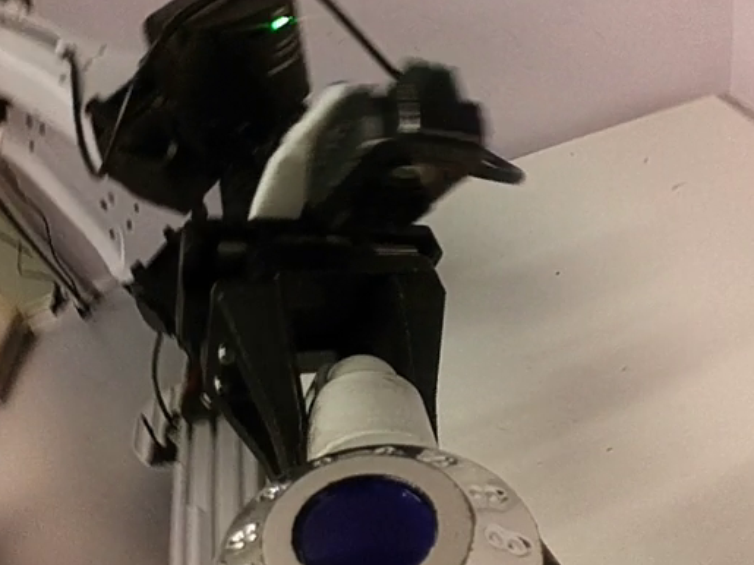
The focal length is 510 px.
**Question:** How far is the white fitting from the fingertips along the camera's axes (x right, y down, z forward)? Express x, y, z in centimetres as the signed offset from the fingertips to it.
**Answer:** [-0.8, -1.4, 3.1]

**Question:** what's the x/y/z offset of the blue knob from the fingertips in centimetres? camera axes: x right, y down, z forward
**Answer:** [-0.7, -1.2, -2.2]

